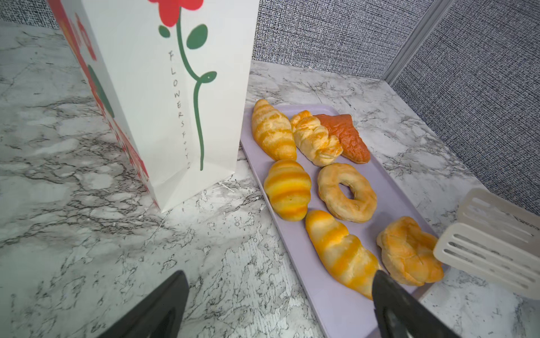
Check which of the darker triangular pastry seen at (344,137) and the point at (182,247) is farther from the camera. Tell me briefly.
The darker triangular pastry seen at (344,137) is the farther one.
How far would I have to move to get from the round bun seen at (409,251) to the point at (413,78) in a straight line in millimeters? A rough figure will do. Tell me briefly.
They're about 695 millimeters apart.
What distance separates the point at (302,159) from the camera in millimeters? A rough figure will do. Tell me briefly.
The camera is 352 millimeters from the point at (302,159).
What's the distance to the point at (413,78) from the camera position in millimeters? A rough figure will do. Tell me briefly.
Its depth is about 695 millimeters.
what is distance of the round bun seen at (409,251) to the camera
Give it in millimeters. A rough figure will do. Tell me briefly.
Roughly 251 millimeters from the viewpoint.
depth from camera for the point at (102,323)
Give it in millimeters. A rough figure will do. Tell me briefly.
165 millimeters from the camera.
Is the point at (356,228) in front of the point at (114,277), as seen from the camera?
No
